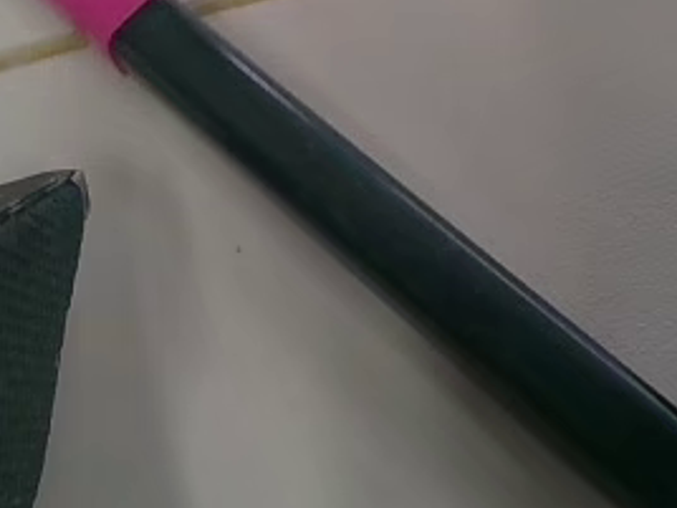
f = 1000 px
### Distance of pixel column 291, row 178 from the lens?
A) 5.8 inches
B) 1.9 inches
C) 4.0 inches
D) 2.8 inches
C

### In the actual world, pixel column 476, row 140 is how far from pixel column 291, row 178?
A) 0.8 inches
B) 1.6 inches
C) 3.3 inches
A

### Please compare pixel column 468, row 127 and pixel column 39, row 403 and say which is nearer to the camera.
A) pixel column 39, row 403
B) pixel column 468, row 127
A

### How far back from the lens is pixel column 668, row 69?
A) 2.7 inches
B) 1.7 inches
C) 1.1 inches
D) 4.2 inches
D

